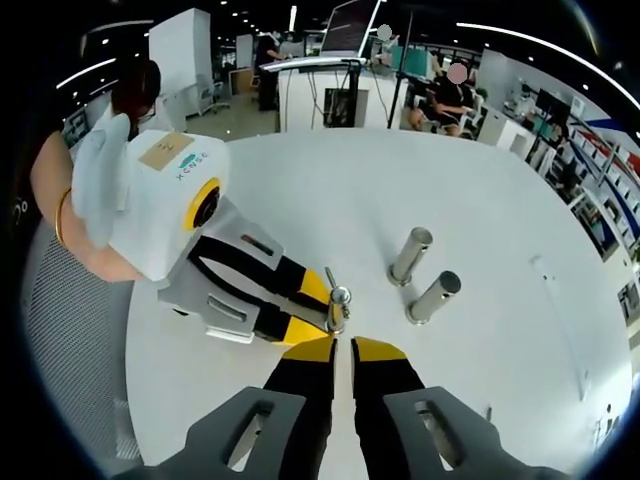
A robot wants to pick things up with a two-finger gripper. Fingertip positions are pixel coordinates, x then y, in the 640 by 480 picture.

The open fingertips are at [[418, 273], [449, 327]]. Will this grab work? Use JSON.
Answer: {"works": true}

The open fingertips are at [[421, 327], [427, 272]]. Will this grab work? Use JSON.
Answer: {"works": true}

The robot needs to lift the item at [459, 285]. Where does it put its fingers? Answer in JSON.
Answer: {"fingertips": [[411, 301], [453, 299]]}

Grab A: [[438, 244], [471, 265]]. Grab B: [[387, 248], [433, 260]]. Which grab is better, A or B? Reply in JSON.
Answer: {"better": "B", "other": "misses"}

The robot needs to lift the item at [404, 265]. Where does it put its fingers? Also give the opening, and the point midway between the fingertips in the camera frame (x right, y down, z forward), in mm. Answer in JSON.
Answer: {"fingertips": [[390, 245], [429, 269]], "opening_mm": 42, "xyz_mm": [69, 12, 182]}

